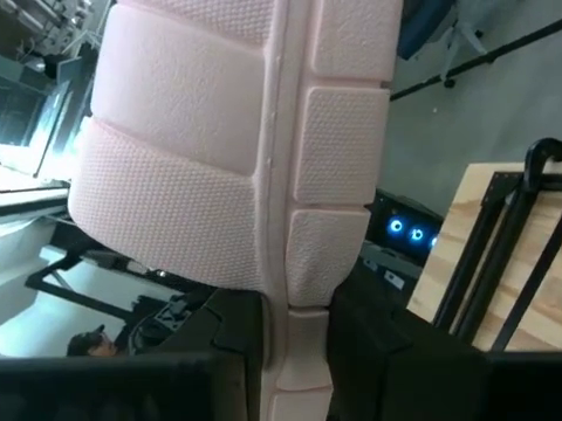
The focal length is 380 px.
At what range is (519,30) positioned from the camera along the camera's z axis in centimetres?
219.0

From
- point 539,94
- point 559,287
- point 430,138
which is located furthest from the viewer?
point 430,138

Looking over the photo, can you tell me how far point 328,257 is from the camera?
0.273ft

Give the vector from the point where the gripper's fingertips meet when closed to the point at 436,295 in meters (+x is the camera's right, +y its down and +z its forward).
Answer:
(0.260, 0.128, 0.558)

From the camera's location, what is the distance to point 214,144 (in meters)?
0.077

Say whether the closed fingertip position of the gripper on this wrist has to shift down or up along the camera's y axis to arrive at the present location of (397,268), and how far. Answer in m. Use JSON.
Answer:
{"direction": "down", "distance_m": 0.233}

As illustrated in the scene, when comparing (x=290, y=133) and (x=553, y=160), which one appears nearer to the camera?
(x=290, y=133)

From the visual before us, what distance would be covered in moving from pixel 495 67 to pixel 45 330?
4.759 m

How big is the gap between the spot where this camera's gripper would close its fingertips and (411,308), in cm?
67.8

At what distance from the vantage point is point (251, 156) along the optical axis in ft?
0.253

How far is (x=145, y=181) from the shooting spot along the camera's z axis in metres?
0.077

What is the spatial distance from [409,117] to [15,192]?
9.569 ft

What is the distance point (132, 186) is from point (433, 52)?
3.610 m

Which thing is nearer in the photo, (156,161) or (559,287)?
(156,161)

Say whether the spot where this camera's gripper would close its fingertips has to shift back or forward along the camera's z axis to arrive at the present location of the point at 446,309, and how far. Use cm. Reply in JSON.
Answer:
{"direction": "forward", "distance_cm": 49.8}

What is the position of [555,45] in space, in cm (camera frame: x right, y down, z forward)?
(131.8, -79.6, 187.8)

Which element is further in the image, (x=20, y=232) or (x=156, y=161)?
(x=20, y=232)

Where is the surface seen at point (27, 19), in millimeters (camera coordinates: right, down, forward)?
(-1830, -1383, 2621)

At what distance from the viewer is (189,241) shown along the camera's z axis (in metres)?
0.080

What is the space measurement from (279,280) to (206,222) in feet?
0.066

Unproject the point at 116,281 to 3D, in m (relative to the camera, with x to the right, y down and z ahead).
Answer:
(-2.145, 0.922, 4.861)

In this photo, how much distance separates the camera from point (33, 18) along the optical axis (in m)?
2.667

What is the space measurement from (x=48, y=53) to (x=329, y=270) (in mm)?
3631

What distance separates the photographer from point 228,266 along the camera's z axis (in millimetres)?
82

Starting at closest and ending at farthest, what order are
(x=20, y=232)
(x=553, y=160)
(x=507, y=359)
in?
(x=507, y=359)
(x=553, y=160)
(x=20, y=232)

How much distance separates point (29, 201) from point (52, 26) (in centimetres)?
152.3

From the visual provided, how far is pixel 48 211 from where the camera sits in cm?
264.5
